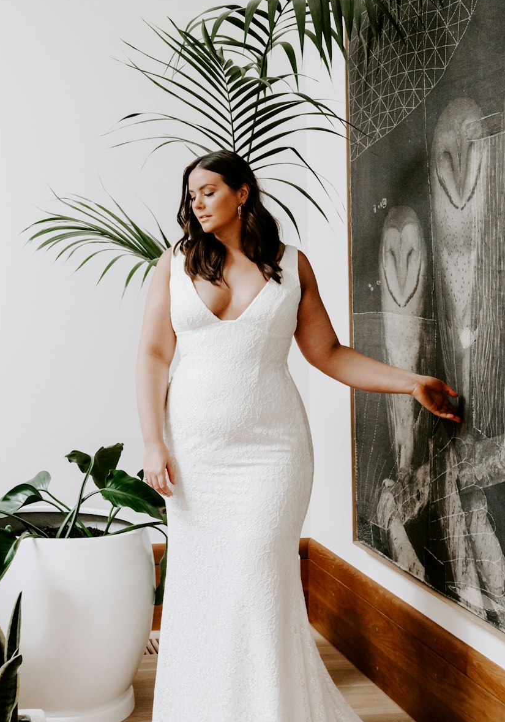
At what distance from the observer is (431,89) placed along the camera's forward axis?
2498mm

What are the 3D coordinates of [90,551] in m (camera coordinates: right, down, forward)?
(-0.47, 0.55, 2.60)

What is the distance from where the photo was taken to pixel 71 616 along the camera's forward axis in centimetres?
256

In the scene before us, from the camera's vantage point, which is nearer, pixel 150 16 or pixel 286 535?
pixel 286 535

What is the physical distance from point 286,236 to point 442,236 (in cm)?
131

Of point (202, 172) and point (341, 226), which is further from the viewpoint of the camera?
point (341, 226)

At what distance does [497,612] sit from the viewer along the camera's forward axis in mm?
2203

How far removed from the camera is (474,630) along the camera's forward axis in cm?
235

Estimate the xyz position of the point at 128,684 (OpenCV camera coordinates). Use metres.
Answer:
(-0.38, 1.00, 2.78)

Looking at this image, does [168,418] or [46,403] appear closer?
[168,418]

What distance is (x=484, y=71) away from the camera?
2214mm

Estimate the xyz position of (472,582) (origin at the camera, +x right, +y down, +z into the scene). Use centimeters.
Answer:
(57, 57, 233)

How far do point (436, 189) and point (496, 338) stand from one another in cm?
52

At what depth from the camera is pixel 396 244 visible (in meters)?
2.75

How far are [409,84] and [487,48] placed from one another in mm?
450

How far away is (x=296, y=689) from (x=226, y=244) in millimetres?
1167

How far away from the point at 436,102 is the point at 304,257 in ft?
1.79

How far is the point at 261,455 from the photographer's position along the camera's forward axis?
2.33m

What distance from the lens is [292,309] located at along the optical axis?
7.84 ft

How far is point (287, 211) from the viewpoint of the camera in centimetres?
274

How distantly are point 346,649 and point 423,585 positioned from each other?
749 millimetres
